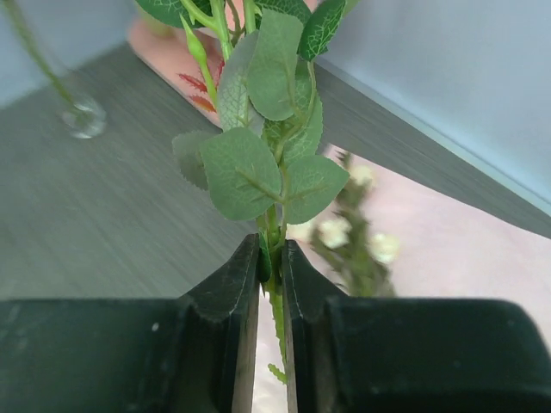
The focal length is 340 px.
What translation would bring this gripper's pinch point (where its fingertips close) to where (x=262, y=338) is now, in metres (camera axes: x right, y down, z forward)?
(-0.014, 0.139, 0.248)

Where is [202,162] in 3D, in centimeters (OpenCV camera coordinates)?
(-2.8, -1.7, 12.7)

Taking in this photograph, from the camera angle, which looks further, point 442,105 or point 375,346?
point 442,105

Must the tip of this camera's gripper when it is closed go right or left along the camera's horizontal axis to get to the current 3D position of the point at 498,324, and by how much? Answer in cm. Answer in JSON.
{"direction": "right", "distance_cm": 2.4}

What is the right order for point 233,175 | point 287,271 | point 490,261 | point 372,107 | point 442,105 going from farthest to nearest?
point 372,107 → point 442,105 → point 490,261 → point 233,175 → point 287,271

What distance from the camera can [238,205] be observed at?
0.128m

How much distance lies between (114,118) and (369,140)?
427 millimetres

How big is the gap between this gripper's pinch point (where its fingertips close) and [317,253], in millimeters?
306

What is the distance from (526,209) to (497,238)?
0.257 ft

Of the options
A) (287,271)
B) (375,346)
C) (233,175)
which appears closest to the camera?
(375,346)

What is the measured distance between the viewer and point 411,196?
0.494 m

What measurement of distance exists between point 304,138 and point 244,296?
0.079 meters

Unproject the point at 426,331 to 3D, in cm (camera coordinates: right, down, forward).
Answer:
(1.4, 1.2, 3.2)

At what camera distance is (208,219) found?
47.5 centimetres

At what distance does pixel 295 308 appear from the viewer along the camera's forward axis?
0.073 metres

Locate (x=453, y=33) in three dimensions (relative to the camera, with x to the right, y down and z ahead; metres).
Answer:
(0.241, -0.237, 0.456)

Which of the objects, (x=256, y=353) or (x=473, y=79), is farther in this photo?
(x=473, y=79)

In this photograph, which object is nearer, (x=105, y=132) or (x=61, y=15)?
(x=105, y=132)

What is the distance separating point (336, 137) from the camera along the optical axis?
54.8 centimetres

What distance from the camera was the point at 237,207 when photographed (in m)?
0.128

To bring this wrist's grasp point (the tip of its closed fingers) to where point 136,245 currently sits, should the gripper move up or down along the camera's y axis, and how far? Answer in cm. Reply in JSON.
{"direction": "down", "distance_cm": 3.6}

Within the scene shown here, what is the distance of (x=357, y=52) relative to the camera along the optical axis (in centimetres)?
59.3

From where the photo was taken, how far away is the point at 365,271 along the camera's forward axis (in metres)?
0.413

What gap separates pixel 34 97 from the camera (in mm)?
586

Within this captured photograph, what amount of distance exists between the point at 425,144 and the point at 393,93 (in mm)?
117

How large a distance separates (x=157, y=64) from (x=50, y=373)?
0.650 metres

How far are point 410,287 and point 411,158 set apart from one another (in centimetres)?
20.9
